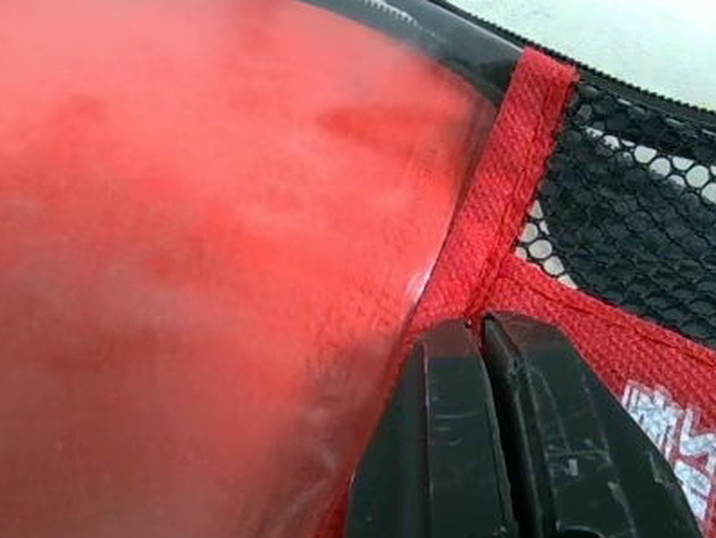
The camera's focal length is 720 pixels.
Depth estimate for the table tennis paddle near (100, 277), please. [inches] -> approx. 4.4in
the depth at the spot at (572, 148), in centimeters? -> approx. 12.3cm
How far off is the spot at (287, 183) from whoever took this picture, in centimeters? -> approx. 12.0cm
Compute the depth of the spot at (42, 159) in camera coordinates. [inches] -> approx. 4.8in
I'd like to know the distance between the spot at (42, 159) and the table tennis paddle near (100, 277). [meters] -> approx. 0.026m
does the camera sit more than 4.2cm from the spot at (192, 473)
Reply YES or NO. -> YES
